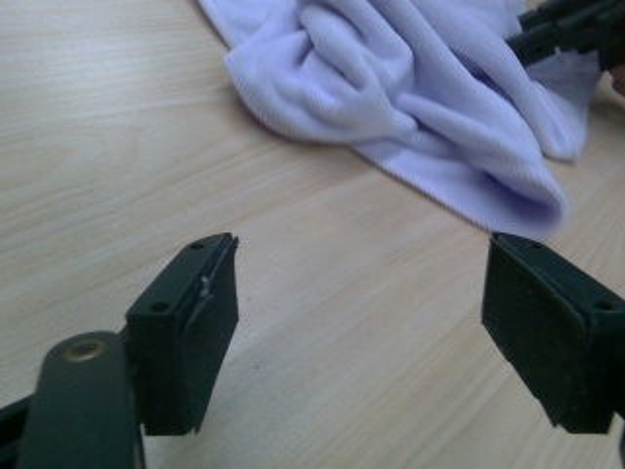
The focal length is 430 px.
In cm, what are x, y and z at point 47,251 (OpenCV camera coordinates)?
(-9.3, 0.6, 14.9)

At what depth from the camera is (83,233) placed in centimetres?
15.7

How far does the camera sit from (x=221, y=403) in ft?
0.450

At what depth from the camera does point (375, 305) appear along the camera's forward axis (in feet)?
0.573

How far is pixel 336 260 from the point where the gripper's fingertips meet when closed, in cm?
6.9

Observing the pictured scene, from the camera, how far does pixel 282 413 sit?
0.139 meters

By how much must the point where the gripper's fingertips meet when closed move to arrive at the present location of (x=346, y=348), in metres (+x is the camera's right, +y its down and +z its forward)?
(0.001, 0.035, 0.046)

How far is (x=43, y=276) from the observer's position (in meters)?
0.144

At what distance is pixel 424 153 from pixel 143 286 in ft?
0.540

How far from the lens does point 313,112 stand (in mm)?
218

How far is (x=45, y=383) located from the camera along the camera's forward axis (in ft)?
0.200

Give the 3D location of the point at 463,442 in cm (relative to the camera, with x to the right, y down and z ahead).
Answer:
(5.4, 7.4, 15.0)

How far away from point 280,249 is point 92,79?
0.124 meters

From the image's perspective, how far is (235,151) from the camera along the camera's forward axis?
0.666 ft

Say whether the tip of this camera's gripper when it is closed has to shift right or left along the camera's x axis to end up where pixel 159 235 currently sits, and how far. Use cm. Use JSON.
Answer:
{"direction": "left", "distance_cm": 7.1}

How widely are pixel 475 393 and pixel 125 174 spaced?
0.544ft

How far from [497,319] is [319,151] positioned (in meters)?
0.148

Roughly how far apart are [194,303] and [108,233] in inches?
3.90

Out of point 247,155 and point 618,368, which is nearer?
point 618,368

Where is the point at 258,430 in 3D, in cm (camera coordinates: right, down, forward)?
(-1.7, 6.3, 13.5)

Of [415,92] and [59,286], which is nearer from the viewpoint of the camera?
[59,286]

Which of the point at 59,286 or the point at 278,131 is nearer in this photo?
the point at 59,286

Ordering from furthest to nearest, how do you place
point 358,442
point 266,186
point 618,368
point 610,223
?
point 610,223 → point 266,186 → point 358,442 → point 618,368

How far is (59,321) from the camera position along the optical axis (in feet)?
0.450

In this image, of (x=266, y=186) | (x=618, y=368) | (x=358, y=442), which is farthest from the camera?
(x=266, y=186)

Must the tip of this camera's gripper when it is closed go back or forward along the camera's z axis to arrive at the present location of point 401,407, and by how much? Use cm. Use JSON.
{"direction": "forward", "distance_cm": 3.8}

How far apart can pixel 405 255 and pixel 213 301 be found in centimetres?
12.6
